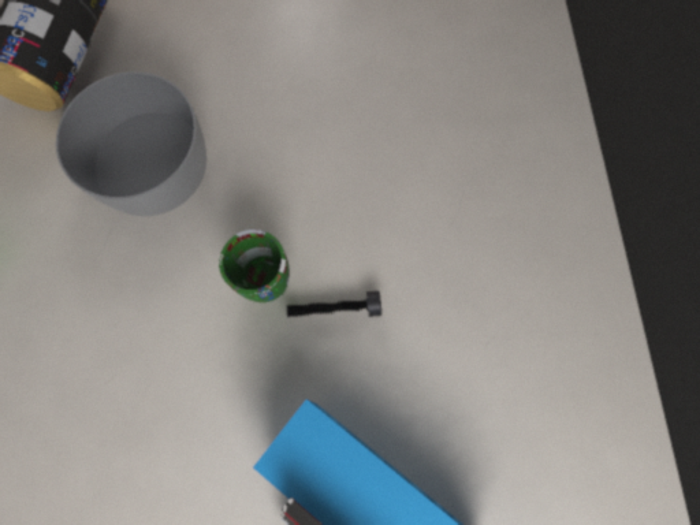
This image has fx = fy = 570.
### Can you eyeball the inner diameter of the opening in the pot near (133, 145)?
101 mm

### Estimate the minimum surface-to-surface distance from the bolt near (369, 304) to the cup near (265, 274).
8 mm

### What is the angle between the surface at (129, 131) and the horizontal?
0 deg

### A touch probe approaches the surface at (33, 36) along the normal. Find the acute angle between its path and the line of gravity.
31 deg

